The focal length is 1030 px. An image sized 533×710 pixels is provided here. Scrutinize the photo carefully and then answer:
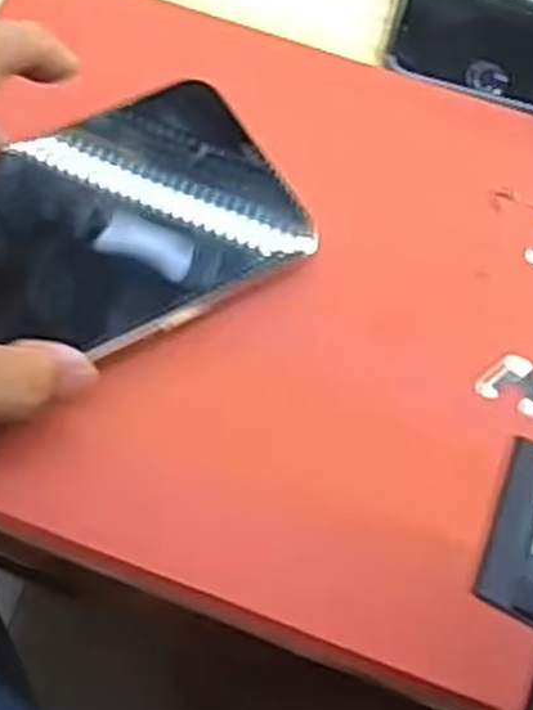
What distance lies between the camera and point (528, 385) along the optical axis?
33.3cm

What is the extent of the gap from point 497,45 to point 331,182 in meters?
0.09

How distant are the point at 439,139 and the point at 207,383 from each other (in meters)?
0.12

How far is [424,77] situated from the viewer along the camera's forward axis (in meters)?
0.37

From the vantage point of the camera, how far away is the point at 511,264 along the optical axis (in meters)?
0.35

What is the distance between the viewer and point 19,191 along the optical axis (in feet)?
1.03

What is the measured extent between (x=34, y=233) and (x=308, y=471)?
110 mm

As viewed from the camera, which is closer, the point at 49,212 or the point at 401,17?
the point at 49,212

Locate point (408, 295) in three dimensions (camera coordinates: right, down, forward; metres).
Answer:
(0.045, -0.020, 0.337)

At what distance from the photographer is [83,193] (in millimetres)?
320

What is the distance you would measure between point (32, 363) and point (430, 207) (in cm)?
15.0

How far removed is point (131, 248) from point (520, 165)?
0.14m

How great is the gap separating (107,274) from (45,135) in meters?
0.05

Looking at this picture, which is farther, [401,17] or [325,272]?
[401,17]

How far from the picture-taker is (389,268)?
1.112ft

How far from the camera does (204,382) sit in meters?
0.32

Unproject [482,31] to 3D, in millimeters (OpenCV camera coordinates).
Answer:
(78, -117, 371)

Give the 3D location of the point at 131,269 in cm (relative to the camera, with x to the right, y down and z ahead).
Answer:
(-4.2, -2.6, 31.5)

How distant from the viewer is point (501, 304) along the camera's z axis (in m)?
0.34

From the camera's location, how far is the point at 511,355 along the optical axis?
33.5cm
